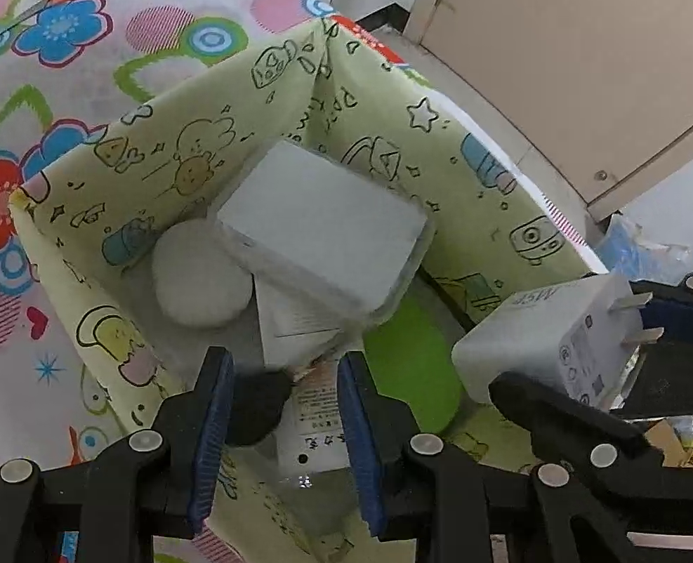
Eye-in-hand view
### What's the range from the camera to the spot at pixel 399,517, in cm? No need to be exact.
The spot at pixel 399,517 sits about 7 centimeters away.

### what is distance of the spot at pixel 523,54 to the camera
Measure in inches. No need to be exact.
I'd say 41 inches.

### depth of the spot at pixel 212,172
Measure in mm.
I'd estimate 185 millimeters.

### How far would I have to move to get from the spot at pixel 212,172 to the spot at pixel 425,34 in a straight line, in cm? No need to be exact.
Approximately 132 centimeters.

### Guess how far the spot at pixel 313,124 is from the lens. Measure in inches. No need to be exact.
The spot at pixel 313,124 sits about 8 inches away.

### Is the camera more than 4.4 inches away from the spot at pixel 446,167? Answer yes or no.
Yes

